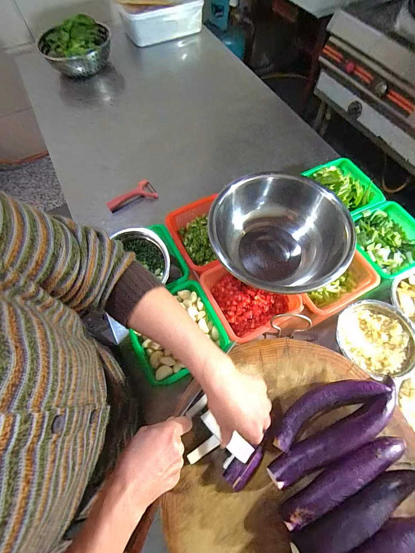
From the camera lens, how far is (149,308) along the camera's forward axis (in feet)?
1.113

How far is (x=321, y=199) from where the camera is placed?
48.2 centimetres

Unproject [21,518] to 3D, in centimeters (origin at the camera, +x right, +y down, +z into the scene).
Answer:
(-14.0, 18.3, 19.7)

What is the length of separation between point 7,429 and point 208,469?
1.056 ft

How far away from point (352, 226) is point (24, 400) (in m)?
0.521

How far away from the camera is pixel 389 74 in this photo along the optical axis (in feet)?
3.759

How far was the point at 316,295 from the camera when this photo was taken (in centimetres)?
58.5

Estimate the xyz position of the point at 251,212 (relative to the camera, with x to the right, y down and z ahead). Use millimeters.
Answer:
(99, -143, 582)

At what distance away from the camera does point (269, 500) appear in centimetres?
39.3

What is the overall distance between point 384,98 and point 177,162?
112.9 centimetres

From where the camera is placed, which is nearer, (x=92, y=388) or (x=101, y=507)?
(x=101, y=507)

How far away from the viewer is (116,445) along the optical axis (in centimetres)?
39.7

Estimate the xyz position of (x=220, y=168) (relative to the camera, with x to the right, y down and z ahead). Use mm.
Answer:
(40, -345, 833)

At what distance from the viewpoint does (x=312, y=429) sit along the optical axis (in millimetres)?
427

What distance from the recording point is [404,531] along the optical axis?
349 millimetres

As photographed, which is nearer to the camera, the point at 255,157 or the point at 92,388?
the point at 92,388

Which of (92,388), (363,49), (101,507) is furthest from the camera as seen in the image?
(363,49)

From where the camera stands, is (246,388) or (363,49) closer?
(246,388)

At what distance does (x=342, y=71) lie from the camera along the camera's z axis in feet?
4.273

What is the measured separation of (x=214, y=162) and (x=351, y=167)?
397 mm

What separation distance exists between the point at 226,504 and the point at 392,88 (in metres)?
1.650

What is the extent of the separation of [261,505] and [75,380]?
33.6 cm

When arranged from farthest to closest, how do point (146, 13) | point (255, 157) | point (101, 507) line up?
1. point (146, 13)
2. point (255, 157)
3. point (101, 507)
